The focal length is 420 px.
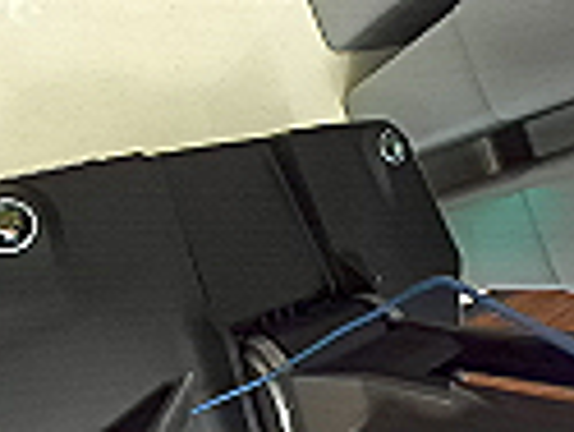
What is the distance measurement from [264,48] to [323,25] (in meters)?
0.188

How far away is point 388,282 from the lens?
595 mm

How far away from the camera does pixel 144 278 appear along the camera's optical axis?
444 millimetres

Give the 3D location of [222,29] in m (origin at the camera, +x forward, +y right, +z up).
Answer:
(0.910, -0.143, 0.411)

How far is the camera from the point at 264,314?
1.684 feet

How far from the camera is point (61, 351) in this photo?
0.396m

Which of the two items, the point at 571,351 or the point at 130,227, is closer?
the point at 571,351

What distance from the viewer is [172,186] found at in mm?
526

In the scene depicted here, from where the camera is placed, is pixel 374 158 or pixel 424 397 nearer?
pixel 424 397

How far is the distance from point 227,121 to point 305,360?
606mm

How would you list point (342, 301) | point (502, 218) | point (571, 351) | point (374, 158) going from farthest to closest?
1. point (502, 218)
2. point (374, 158)
3. point (342, 301)
4. point (571, 351)

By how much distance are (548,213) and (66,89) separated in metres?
0.889

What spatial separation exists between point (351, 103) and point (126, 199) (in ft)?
2.314

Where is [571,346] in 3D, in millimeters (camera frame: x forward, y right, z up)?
(238, 153, -71)

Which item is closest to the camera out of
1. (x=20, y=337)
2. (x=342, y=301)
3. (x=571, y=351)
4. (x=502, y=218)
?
(x=571, y=351)

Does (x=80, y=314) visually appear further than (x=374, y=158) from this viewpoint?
No

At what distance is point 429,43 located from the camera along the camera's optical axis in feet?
2.743

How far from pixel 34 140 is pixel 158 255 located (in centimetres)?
40.1

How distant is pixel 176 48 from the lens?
2.783 ft

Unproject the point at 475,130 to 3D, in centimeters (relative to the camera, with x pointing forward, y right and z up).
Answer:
(81.9, 35.3, 16.1)

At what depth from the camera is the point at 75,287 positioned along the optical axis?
41.3 centimetres

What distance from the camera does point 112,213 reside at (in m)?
0.448

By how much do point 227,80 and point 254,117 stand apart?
0.321 ft
